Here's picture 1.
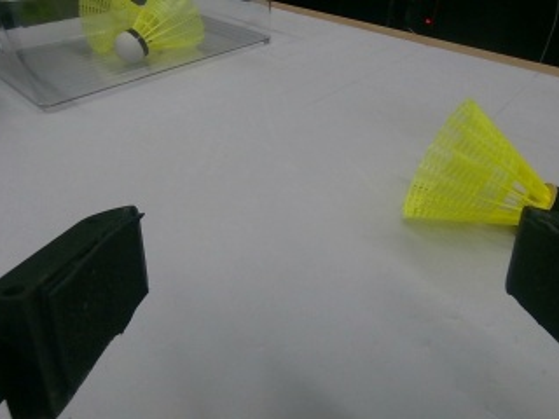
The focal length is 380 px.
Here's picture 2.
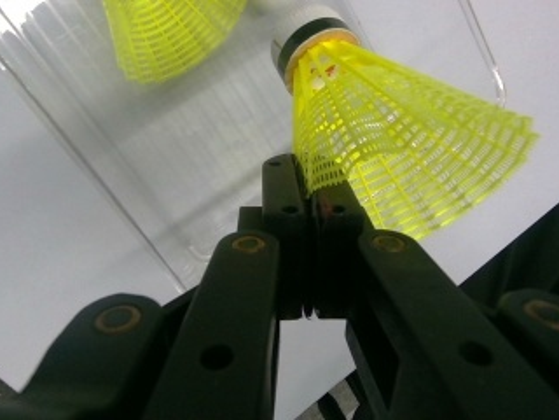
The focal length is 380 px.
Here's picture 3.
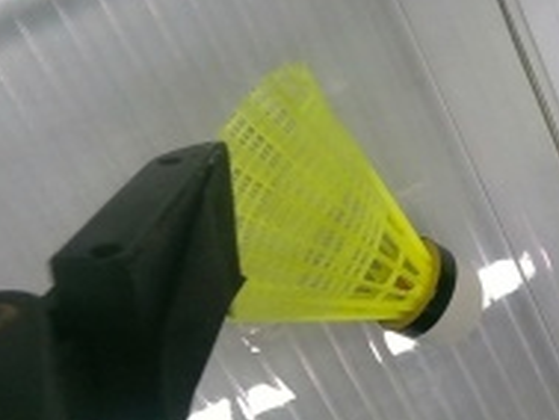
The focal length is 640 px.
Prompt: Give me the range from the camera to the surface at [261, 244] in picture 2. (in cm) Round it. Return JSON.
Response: {"estimate_cm": 8}

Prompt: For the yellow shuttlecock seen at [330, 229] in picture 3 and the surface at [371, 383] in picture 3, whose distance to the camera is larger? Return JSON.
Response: {"estimate": "surface at [371, 383] in picture 3"}

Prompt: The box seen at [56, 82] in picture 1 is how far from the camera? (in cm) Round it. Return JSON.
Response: {"estimate_cm": 31}

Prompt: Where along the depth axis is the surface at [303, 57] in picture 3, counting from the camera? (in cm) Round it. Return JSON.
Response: {"estimate_cm": 18}

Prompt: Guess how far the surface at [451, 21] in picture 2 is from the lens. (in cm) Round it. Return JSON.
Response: {"estimate_cm": 23}

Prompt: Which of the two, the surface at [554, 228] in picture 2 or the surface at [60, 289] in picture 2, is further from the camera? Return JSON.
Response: {"estimate": "surface at [554, 228] in picture 2"}

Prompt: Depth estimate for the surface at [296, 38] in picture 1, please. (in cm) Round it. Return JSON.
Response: {"estimate_cm": 44}

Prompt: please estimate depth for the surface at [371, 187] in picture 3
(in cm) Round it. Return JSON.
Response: {"estimate_cm": 16}

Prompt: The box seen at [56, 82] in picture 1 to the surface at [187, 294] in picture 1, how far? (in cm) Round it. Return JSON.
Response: {"estimate_cm": 25}

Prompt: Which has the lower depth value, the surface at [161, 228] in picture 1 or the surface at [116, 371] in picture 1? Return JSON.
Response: {"estimate": "surface at [116, 371] in picture 1"}

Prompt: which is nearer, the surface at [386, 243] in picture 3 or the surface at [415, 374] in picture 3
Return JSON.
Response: {"estimate": "surface at [386, 243] in picture 3"}

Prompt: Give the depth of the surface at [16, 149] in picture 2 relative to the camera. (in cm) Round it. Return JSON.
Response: {"estimate_cm": 18}

